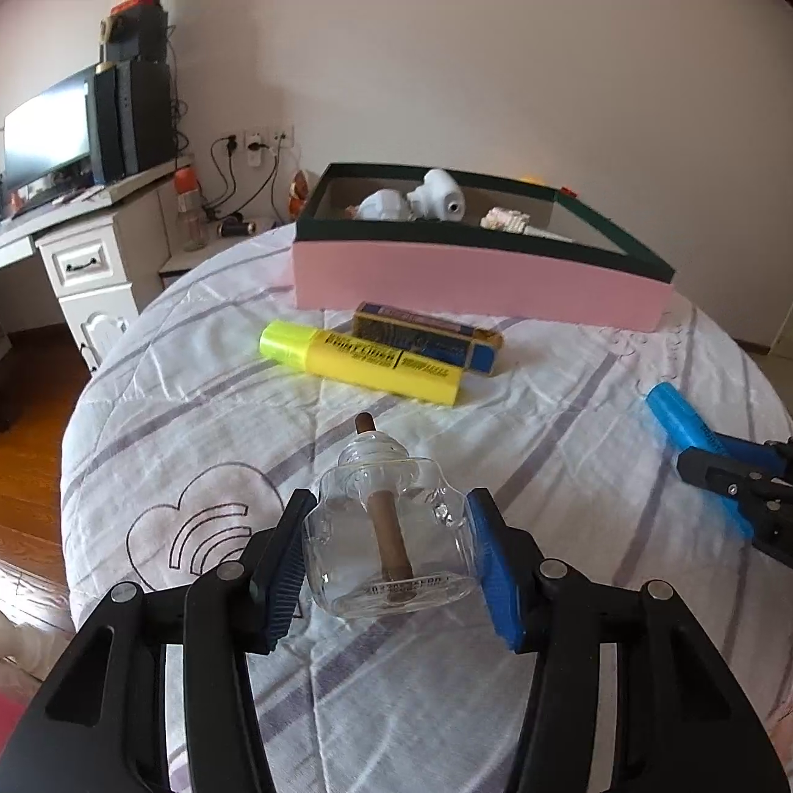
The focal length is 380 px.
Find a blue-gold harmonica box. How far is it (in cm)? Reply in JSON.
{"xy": [427, 336], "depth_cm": 18.7}
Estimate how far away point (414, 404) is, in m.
0.170
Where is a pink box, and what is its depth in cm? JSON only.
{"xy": [475, 281], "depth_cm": 22.0}
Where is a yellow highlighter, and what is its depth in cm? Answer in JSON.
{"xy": [360, 360], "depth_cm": 17.2}
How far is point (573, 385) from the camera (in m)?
0.189
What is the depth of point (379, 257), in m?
0.207
